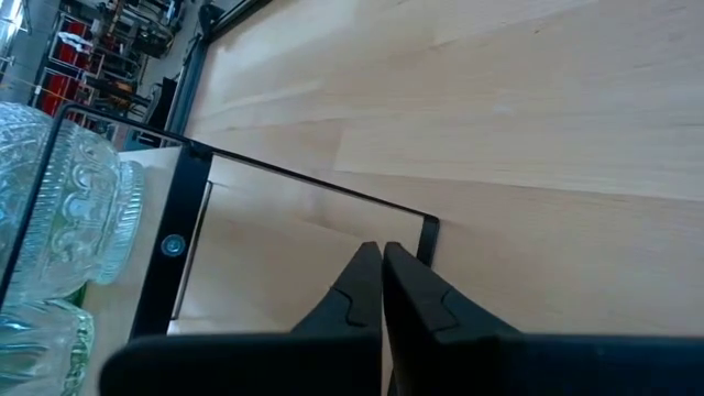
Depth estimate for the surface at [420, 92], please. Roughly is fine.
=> about 10 inches
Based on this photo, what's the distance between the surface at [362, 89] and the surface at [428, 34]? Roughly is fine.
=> about 3 inches
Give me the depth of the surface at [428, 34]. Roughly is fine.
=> about 10 inches
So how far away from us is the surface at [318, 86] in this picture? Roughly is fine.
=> about 14 inches
